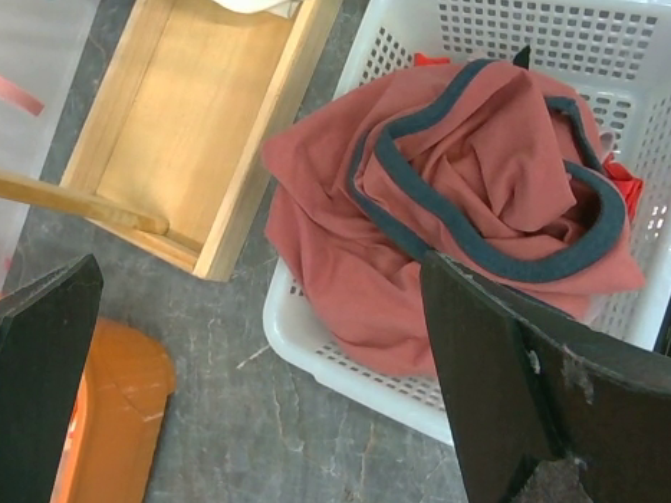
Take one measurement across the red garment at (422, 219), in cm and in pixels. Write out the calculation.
Physical span ≈ 25.1 cm
Endpoints: (290, 269), (600, 152)
Apparent span = √((600 - 290)² + (269 - 152)²) = 331 px
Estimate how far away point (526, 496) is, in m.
0.090
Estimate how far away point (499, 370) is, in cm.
9.9
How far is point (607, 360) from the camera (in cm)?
7.7
